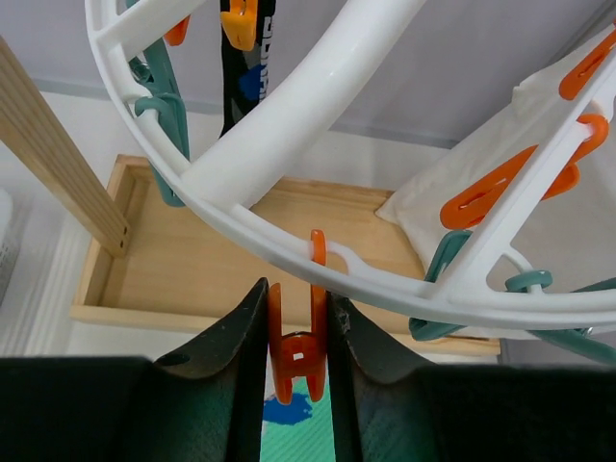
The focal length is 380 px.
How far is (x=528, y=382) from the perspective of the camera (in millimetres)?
33

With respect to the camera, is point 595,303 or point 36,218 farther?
point 36,218

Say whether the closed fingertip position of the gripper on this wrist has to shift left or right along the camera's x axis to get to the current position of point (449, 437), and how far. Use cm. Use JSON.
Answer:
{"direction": "right", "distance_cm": 1.7}

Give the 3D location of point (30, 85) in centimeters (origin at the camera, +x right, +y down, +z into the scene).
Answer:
(-20.8, -11.2, 27.9)

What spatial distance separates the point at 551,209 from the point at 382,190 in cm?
25.1

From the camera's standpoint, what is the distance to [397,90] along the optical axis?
2.066 ft

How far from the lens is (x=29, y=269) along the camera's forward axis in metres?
0.513

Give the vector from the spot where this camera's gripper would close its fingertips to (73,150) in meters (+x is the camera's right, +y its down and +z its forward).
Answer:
(-0.219, -0.099, 0.205)

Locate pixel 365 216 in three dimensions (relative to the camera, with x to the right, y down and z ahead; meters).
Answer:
(0.094, -0.030, 0.622)

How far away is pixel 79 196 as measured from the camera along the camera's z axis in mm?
381

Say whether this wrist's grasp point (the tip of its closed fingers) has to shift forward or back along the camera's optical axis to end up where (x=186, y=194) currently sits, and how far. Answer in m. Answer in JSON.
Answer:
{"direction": "back", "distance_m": 0.032}

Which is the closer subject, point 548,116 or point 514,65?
point 548,116

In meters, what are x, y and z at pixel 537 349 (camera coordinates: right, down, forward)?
(0.342, 0.172, 0.556)

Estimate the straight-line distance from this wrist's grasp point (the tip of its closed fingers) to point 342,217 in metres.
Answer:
0.472

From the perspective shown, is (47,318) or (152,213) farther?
(152,213)

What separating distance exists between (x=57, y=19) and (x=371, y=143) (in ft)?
1.702

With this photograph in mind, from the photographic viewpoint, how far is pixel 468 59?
0.568 meters

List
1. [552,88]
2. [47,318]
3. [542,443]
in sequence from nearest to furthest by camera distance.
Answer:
[542,443] < [552,88] < [47,318]

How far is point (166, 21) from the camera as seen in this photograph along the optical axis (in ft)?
0.500

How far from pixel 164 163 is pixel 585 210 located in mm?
377

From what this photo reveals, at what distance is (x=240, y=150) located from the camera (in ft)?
0.400

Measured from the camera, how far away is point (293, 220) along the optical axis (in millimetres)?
598

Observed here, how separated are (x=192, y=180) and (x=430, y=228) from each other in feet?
1.613

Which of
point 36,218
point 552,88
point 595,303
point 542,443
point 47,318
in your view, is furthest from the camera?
point 36,218

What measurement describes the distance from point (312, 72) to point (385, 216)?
501 millimetres

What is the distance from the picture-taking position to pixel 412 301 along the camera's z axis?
102mm

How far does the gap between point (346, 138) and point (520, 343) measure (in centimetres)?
44.7
